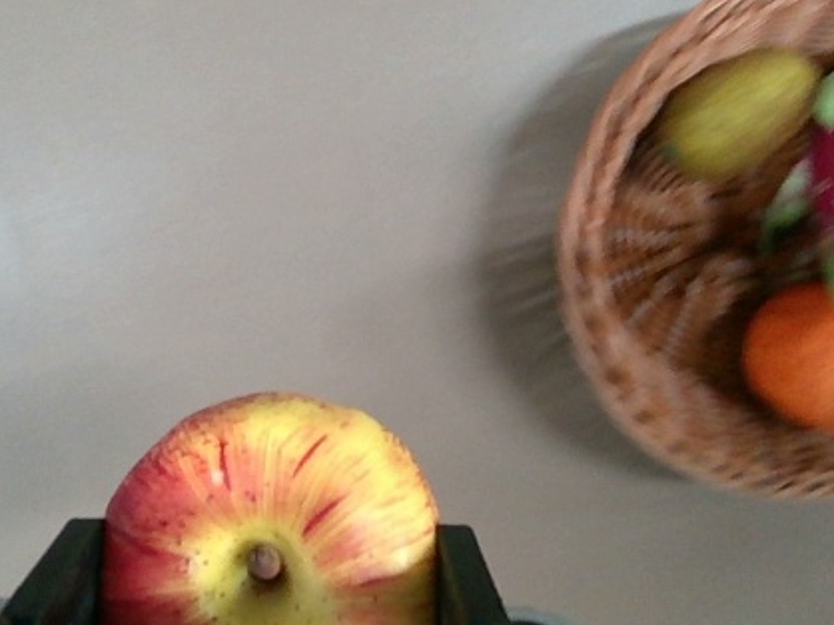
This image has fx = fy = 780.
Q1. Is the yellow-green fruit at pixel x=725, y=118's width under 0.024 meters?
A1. No.

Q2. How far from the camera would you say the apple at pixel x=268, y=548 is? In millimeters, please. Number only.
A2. 137

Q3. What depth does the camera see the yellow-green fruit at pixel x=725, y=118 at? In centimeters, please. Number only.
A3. 33.3

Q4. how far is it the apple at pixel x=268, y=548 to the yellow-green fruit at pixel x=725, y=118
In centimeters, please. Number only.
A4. 29.6

